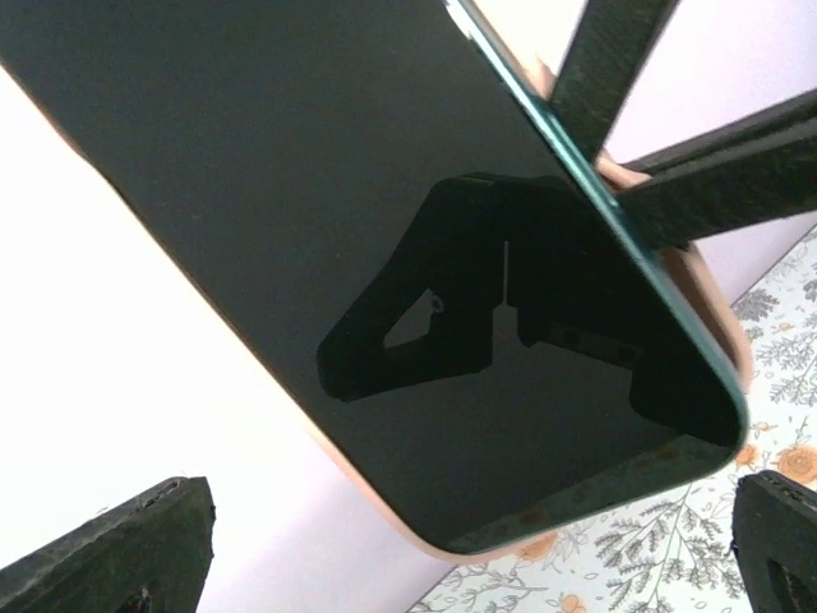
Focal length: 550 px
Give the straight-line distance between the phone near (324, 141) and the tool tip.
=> Roughly 6 cm
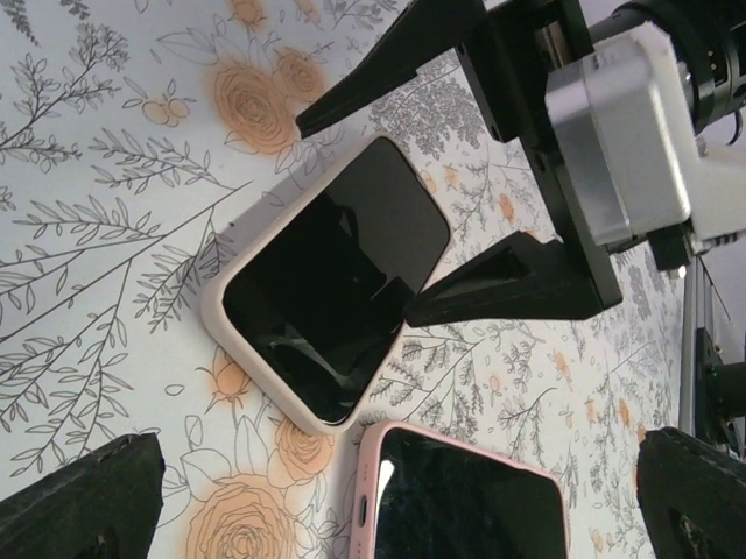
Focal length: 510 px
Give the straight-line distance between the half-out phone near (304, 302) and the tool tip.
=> Roughly 11 cm
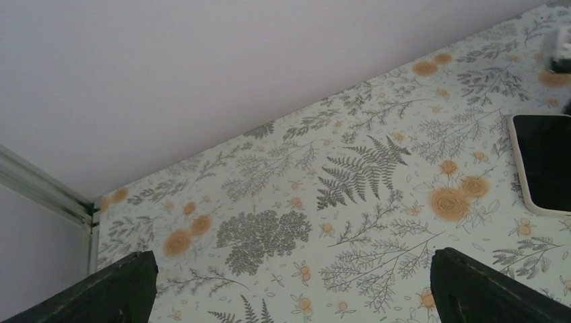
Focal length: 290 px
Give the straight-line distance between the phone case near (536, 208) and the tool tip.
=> Roughly 37 cm
